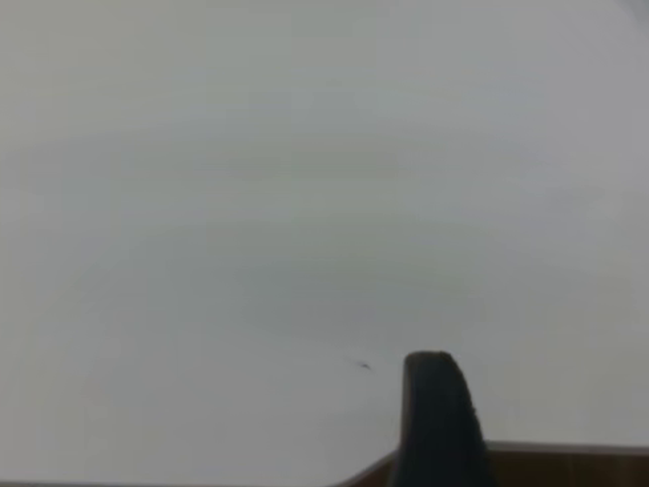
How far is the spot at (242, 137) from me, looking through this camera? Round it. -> It's 45 centimeters away.
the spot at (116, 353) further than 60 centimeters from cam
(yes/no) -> No
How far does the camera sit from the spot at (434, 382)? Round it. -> It's about 11 centimeters away.
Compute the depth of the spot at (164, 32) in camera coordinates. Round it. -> Close to 49 centimeters.
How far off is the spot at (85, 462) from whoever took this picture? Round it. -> 36 centimeters.
